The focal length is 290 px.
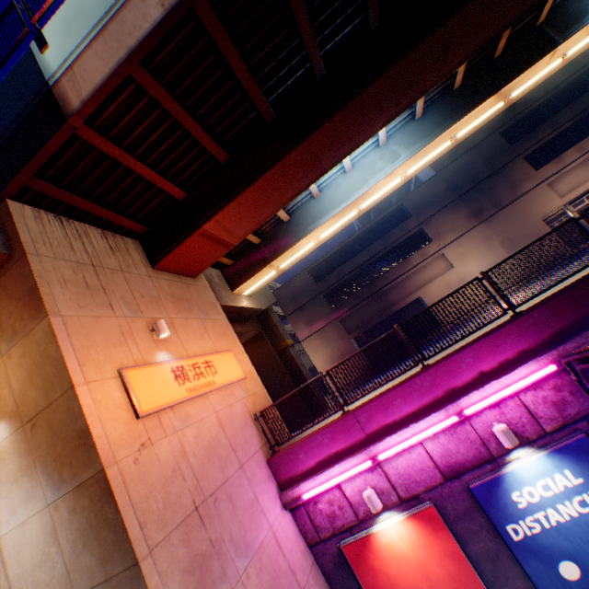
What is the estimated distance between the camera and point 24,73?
6.66m

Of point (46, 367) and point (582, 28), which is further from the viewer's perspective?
point (582, 28)

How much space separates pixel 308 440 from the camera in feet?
26.6

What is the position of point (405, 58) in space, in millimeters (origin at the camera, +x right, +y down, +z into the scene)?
(2817, -5996, 7480)

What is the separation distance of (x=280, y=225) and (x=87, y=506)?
1178 centimetres

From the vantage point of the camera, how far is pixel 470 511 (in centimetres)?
677

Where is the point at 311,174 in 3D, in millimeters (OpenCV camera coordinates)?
(556, -3919, 9609)

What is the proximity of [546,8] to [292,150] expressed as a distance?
11.6 metres

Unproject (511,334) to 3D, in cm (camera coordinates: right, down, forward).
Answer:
(503, 93, 684)

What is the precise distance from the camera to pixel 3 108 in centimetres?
680

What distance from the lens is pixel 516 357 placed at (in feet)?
22.2

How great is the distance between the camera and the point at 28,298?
5.86 m

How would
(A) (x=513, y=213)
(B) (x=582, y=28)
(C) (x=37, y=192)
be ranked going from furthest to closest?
(A) (x=513, y=213) > (B) (x=582, y=28) > (C) (x=37, y=192)

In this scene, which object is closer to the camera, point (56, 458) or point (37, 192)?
point (56, 458)

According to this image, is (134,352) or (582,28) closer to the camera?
(134,352)

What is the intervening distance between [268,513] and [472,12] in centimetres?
1349

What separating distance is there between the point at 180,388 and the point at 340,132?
8257mm

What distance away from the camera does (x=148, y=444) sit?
5.74 m

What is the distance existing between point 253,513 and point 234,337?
5709 mm

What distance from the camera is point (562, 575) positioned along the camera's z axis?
19.9ft

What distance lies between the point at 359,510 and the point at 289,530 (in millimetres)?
1875

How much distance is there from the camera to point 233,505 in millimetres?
6566

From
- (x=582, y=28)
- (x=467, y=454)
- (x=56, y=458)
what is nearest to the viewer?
(x=56, y=458)
